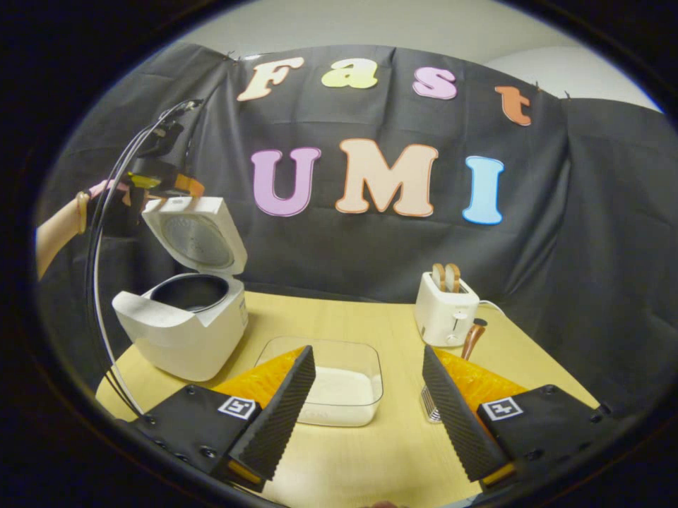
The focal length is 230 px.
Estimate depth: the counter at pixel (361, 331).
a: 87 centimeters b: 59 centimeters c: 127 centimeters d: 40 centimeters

b

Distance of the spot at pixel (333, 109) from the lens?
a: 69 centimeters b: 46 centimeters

a

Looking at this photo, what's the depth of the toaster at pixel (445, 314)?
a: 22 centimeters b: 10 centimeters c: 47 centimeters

c

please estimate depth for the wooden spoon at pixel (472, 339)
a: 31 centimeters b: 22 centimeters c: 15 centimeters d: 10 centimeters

a

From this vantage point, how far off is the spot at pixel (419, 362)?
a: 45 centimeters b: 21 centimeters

a

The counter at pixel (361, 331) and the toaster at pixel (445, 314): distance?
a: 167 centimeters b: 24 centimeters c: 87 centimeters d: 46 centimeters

b

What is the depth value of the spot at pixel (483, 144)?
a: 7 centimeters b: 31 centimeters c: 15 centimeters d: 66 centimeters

d

